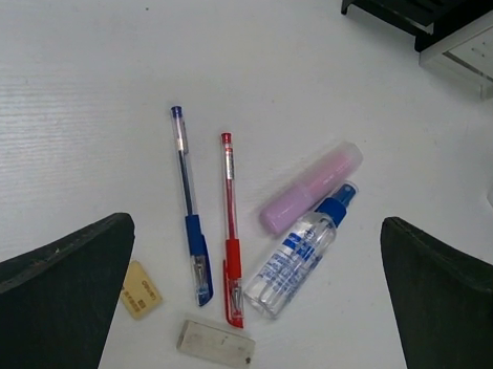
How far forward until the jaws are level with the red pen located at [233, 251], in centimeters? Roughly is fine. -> 7 cm.
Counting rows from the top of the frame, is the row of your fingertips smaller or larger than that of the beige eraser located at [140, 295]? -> Smaller.
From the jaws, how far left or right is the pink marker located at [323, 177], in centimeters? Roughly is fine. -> Right by 5 cm.
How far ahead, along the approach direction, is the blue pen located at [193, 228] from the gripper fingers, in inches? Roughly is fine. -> 3 in.
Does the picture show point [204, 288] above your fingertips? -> No.
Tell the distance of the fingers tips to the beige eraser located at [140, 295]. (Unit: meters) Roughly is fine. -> 0.15 m.
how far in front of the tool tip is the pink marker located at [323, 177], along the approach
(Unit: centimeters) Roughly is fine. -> 14 cm.
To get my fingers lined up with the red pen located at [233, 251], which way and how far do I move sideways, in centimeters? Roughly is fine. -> Left by 2 cm.
